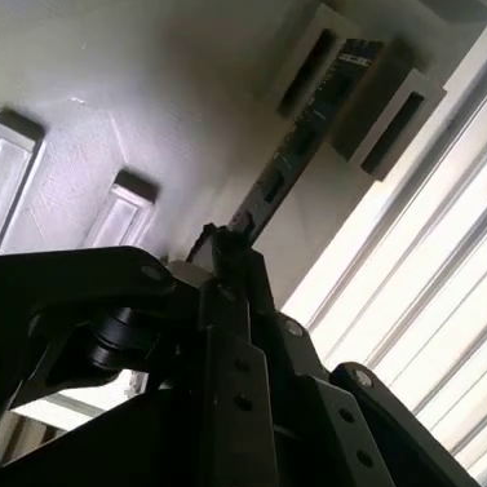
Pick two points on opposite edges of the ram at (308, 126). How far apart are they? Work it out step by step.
Physical size ≈ 6.6 cm
Opposite edges: (236, 231), (368, 40)
Size in pixels = √((368 - 236)² + (231 - 40)²) = 232 px
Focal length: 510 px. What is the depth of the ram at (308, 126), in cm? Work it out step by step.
Distance from the camera = focal length · physical size / size in pixels = 510 · 6.6 / 232 = 14.5 cm
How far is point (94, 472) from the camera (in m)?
0.07
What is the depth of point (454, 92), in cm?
19.2
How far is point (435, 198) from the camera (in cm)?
21.2
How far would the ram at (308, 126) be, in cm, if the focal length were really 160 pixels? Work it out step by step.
Distance from the camera = focal length · physical size / size in pixels = 160 · 6.6 / 232 = 4.6 cm
